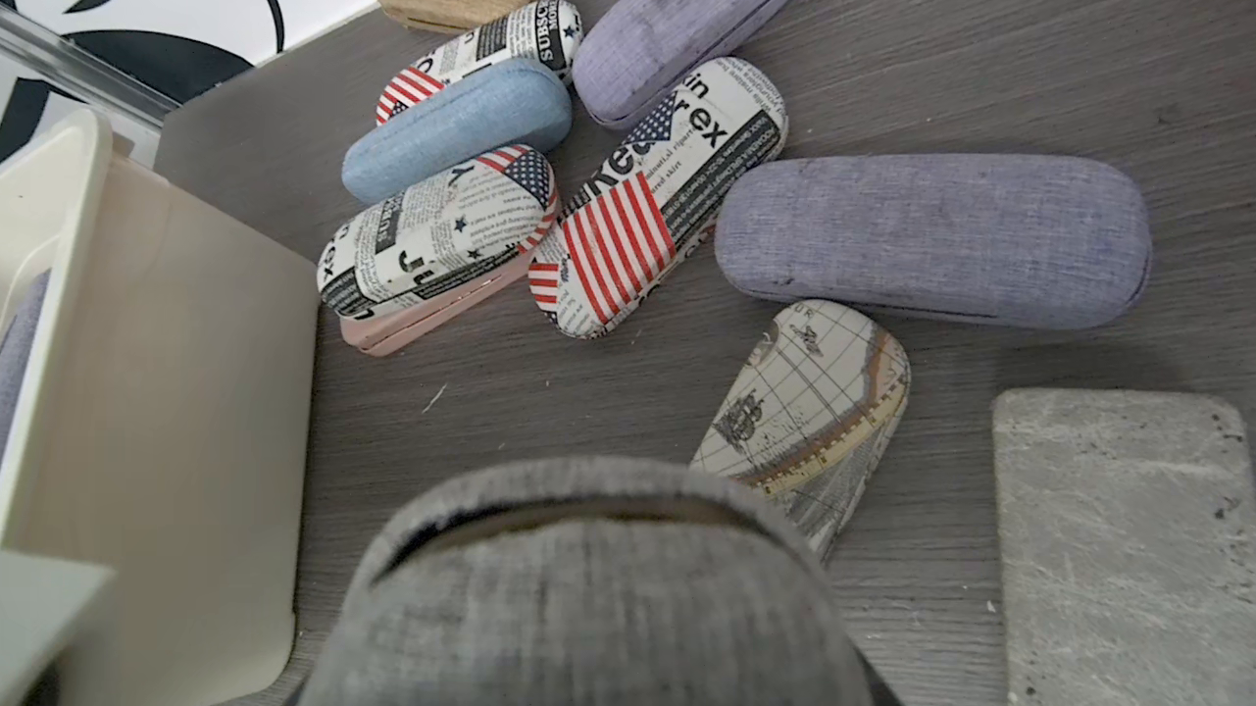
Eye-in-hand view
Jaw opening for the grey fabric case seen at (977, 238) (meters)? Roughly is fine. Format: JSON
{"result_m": 0.06}

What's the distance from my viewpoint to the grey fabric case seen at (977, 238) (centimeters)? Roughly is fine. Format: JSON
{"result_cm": 24}

